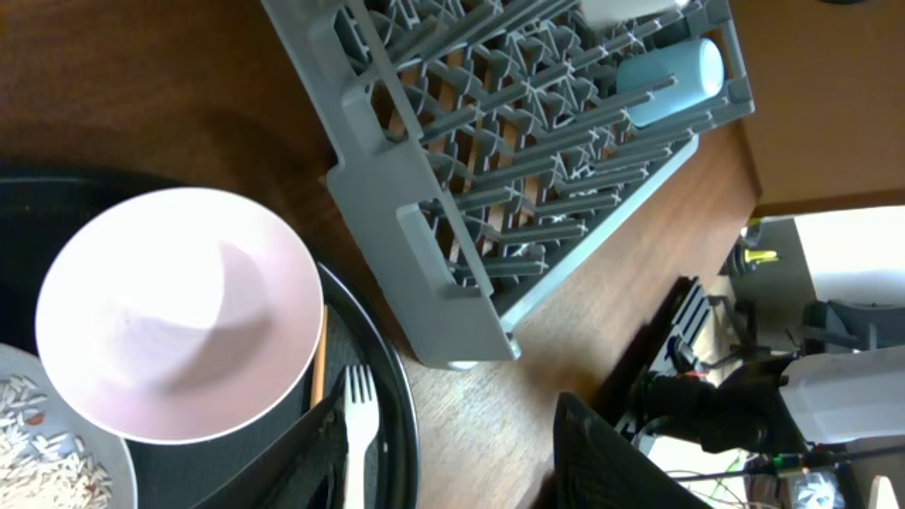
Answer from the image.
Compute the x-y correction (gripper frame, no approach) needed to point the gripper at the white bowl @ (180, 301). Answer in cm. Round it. 15 centimetres left / 6 centimetres down.
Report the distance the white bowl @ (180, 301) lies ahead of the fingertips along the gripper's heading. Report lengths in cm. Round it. Roughly 14 centimetres.
